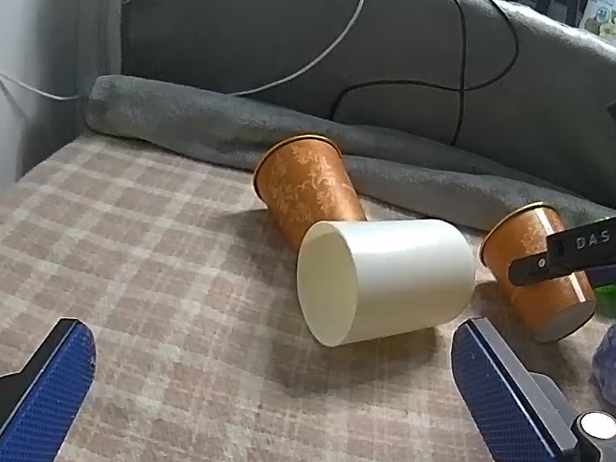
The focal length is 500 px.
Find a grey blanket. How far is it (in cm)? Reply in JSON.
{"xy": [411, 173], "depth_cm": 43.4}
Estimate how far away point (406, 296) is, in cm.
26.7
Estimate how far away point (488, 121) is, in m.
0.44
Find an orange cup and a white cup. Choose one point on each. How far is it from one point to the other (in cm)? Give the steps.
Orange cup: at (304, 184), depth ≈ 33.9 cm
White cup: at (398, 275), depth ≈ 26.4 cm
Offset in the image plane ≈ 6.9 cm
Depth offset = 33.9 − 26.4 = 7.5 cm
Distance = √(offset in the image plane² + depth offset²) = √(6.9² + 7.5²) = 10.2 cm
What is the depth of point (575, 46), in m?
0.39
